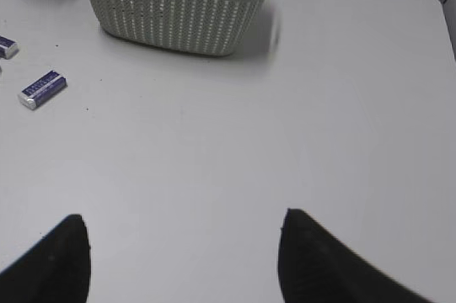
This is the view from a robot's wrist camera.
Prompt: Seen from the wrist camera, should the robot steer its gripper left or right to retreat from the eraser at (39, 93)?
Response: right

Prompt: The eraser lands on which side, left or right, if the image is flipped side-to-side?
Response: right

